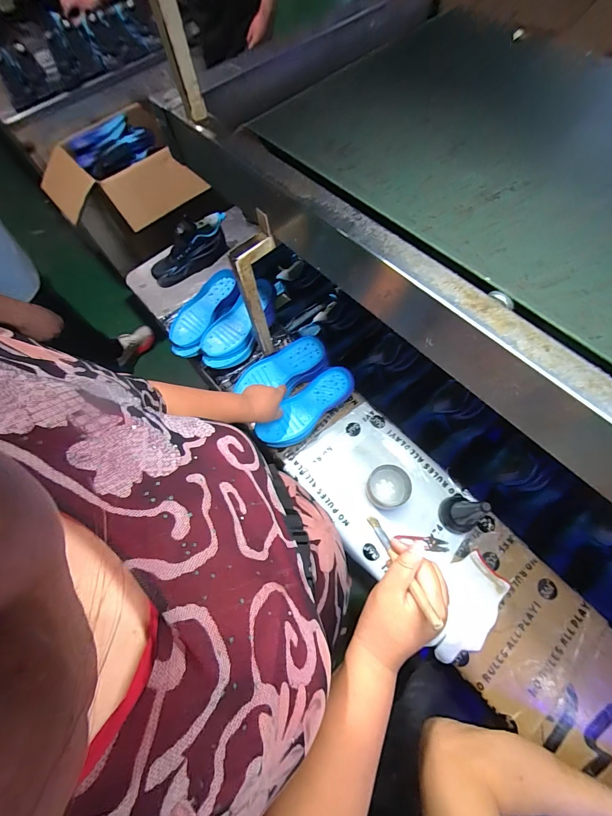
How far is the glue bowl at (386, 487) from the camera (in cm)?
65.2
